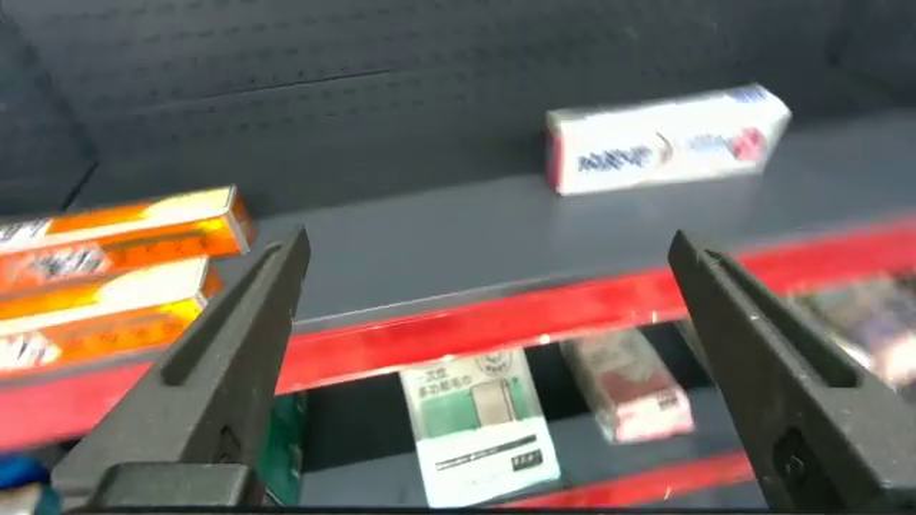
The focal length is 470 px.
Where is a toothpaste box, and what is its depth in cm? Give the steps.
Pixel: (697, 136)
Edges: (549, 154), (786, 124)
Span in pixels = √((786 - 549)² + (154 - 124)²) = 239 px
Real span ≈ 19.6 cm
Depth = focal length × real span / span in pixels = 470 × 19.6 / 239 = 38.5 cm
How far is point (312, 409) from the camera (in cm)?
73.6
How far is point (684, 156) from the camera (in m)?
0.397
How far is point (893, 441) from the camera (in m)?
0.069
